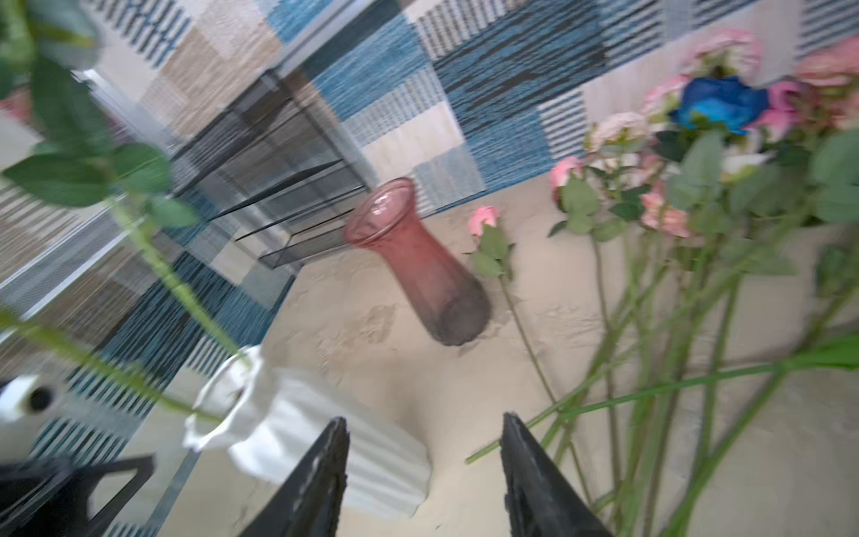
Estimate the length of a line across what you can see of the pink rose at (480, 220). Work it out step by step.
Real size ~ 5.8 cm
Endpoints: (469, 228), (498, 210)
Size in pixels = sqrt((498 - 469)**2 + (228 - 210)**2) = 34 px
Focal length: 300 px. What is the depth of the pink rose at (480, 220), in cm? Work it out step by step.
Depth = focal length * real size / size in pixels = 300 * 5.8 / 34 = 51.2 cm
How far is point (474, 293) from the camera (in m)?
0.407
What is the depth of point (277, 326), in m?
0.751
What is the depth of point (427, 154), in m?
0.639
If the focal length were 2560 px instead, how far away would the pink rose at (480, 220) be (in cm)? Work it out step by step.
Depth = focal length * real size / size in pixels = 2560 * 5.8 / 34 = 436.7 cm
